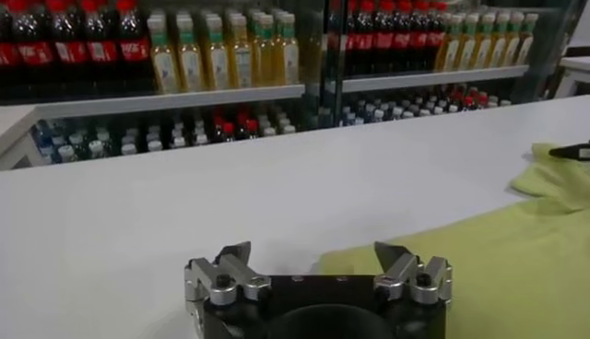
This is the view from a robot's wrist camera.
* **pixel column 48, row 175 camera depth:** 0.356 m
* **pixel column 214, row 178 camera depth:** 0.358 m
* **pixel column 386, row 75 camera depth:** 1.048 m
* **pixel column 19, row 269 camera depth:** 0.240 m
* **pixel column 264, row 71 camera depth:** 0.933 m
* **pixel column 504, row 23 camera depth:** 1.130 m
